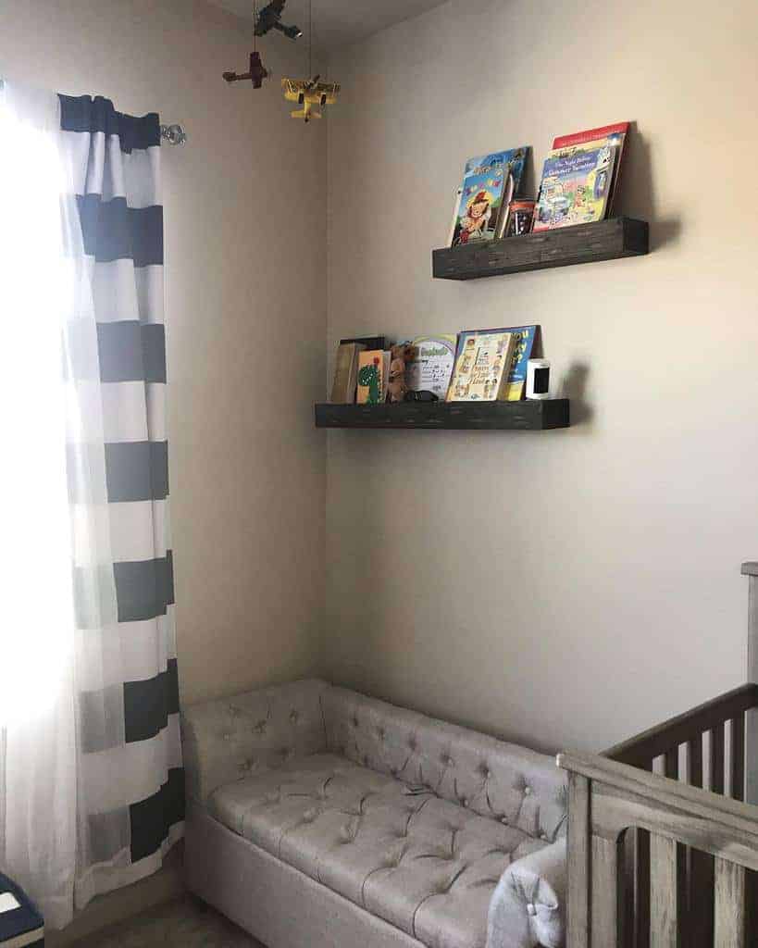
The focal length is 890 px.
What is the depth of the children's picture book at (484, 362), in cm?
259.6
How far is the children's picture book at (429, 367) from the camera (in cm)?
280.7
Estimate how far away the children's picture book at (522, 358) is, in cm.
253.5
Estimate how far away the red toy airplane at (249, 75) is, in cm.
210.4
